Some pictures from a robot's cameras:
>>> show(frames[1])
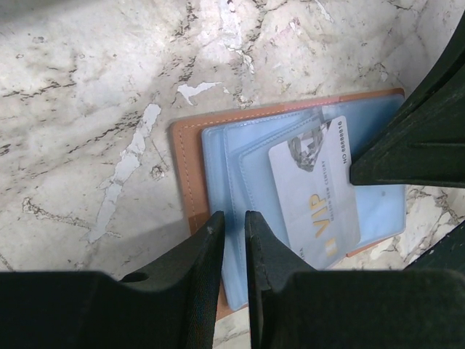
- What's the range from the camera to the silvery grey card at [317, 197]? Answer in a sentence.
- The depth is 177 mm.
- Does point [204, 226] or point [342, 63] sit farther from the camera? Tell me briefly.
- point [342, 63]
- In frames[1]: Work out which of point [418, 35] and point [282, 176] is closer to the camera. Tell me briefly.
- Point [282, 176], I think.
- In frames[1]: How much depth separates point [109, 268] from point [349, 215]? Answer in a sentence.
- Depth difference is 53 mm.
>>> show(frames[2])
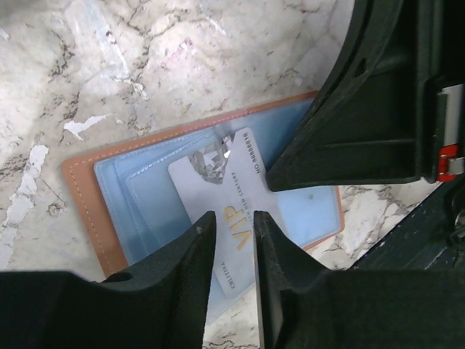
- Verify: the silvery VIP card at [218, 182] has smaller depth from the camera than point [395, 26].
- no
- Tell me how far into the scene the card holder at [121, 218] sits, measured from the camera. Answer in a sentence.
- The camera is 158 mm from the card holder at [121, 218].
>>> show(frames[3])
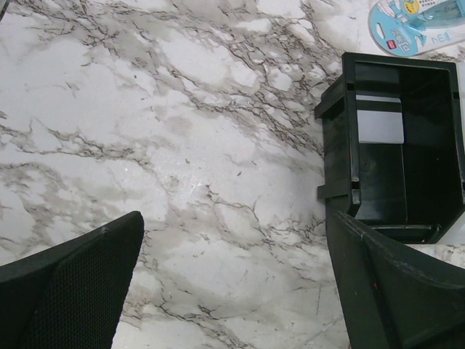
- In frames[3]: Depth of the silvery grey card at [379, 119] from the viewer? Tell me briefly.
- Maybe 355 mm.
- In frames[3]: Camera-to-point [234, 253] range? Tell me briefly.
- Around 321 mm.
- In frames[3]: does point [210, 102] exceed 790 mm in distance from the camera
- no
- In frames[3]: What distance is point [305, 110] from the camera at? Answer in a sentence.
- I'd say 354 mm.
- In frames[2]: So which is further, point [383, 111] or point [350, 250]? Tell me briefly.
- Farther: point [350, 250]
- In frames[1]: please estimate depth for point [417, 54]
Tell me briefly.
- Somewhere near 210 mm.
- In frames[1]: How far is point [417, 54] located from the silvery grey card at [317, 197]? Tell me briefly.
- Just about 129 mm.
